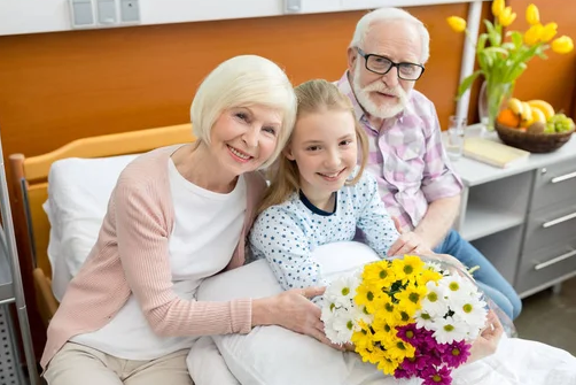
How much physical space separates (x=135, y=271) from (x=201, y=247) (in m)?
0.18

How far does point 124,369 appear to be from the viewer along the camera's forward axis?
4.82ft

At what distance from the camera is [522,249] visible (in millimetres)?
2649

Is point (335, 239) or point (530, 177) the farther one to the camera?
point (530, 177)

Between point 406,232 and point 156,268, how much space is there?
0.75m

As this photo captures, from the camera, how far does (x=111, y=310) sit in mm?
1469

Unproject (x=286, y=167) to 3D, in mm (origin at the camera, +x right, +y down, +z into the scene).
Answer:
(-4, -58, 1505)

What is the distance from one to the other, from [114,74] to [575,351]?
201 centimetres

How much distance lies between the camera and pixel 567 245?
9.24 feet

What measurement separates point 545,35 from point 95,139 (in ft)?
5.88

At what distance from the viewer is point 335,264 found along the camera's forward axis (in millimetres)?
1459

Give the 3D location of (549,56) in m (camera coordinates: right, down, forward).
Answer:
(1.25, -0.65, 3.15)

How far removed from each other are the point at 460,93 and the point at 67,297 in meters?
1.94

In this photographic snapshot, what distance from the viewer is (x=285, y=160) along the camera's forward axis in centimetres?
150

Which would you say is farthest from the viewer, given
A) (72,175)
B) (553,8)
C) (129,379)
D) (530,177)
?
(553,8)

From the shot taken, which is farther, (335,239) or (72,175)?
(72,175)

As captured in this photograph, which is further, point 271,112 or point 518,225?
point 518,225

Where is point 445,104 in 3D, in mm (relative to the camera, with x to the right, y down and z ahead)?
(716, -401, 2980)

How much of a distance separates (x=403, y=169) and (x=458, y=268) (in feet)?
1.88

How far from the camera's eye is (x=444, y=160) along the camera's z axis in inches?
82.8

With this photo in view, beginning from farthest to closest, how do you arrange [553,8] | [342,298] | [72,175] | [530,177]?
1. [553,8]
2. [530,177]
3. [72,175]
4. [342,298]

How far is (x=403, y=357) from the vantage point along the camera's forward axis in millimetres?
1180

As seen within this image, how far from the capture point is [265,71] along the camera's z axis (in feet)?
4.42
